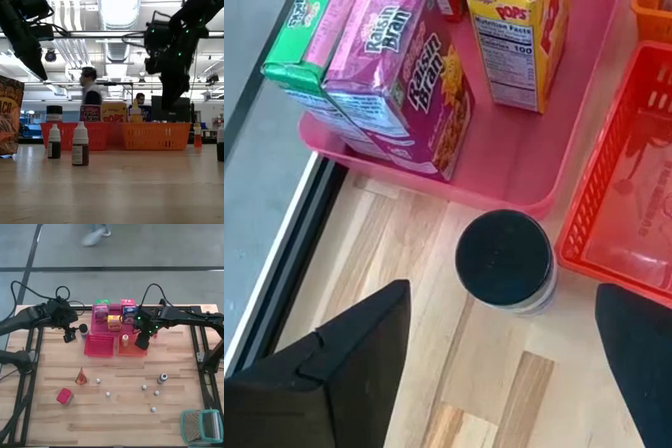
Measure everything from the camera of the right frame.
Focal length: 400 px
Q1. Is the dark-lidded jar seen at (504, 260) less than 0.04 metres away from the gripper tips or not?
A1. No

